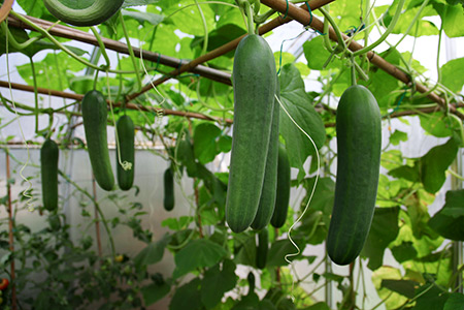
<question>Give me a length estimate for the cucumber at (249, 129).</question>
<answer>18.0 cm</answer>
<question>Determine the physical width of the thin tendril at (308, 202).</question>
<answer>0.2 cm</answer>
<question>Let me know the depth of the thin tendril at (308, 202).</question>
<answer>47.1 cm</answer>
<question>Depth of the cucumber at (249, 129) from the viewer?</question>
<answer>39.2 cm</answer>
